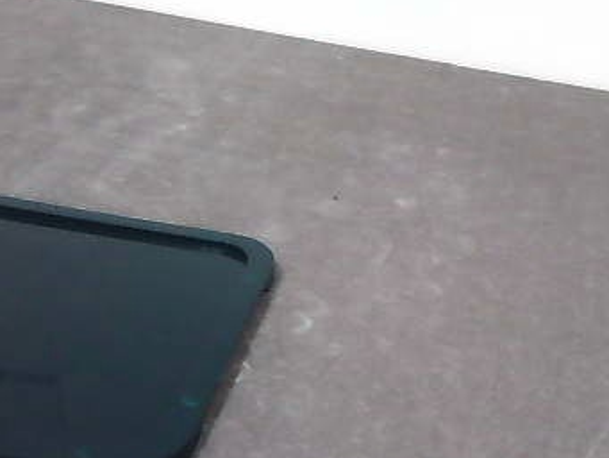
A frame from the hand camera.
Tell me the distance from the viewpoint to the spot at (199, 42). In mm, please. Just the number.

682

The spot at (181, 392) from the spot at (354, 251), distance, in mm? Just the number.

140

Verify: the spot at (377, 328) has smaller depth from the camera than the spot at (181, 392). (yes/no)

No.

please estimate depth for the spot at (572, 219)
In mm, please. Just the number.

465

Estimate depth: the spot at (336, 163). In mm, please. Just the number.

504

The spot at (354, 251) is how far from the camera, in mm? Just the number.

412

